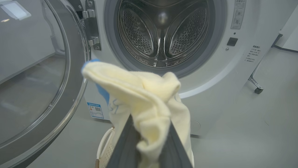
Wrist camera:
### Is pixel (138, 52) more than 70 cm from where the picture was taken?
no

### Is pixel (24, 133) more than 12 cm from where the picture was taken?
yes

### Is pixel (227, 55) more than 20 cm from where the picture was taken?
yes

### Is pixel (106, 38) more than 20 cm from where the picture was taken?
yes

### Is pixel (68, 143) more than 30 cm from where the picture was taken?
yes

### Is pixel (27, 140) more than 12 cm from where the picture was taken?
yes

